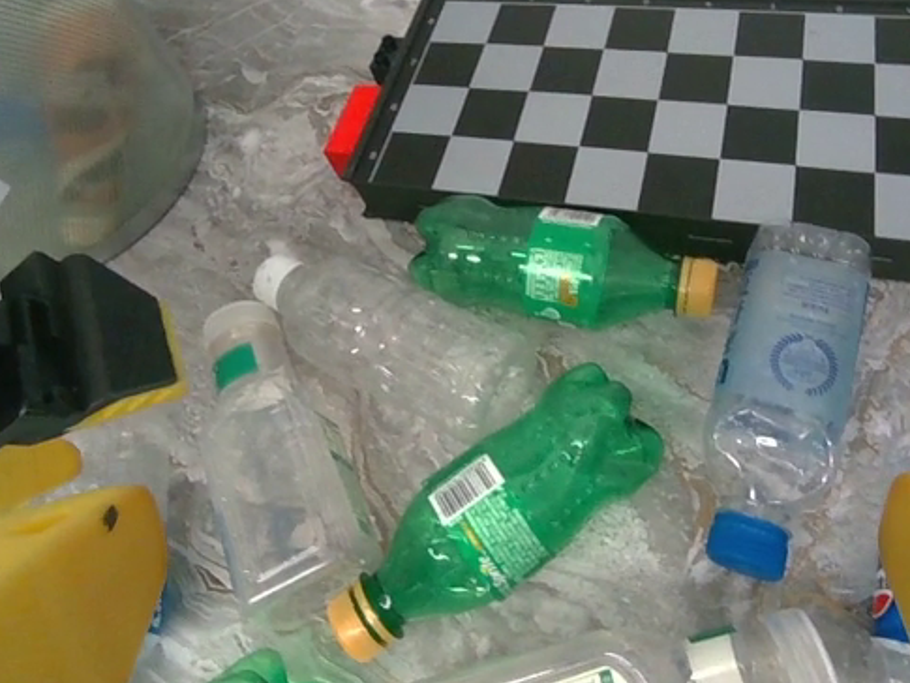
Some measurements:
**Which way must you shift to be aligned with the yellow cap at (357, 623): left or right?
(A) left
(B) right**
(A) left

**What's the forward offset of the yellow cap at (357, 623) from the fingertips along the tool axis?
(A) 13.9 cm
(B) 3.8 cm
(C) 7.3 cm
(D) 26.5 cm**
(A) 13.9 cm

